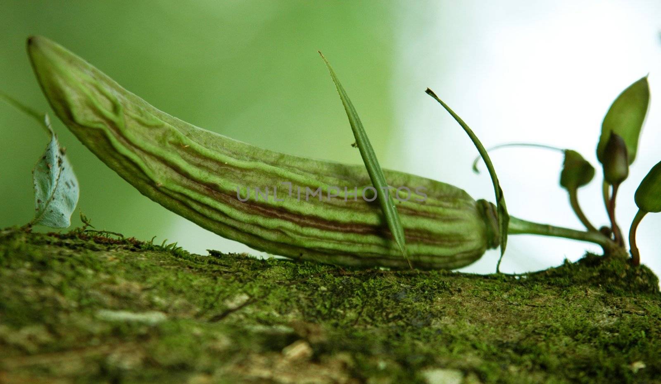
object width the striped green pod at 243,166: 2.2 cm
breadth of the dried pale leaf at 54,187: 0.9 cm
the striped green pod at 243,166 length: 11.4 cm
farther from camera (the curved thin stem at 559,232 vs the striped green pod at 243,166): The curved thin stem
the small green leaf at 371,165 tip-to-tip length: 5.5 cm
